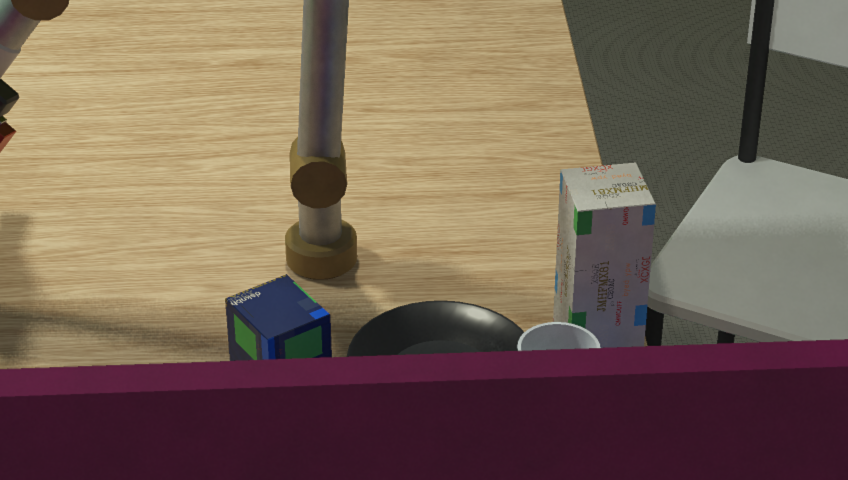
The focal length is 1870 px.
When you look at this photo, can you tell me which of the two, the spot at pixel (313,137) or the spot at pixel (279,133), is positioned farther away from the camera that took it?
The spot at pixel (279,133).
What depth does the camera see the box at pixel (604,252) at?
1.71 m.
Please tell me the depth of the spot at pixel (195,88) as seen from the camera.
2.23 m.
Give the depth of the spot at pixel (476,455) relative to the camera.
0.88 m.
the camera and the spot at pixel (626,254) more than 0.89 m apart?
Yes.
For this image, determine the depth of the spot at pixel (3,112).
1.80 m.
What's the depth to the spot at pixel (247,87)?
2.24 m.
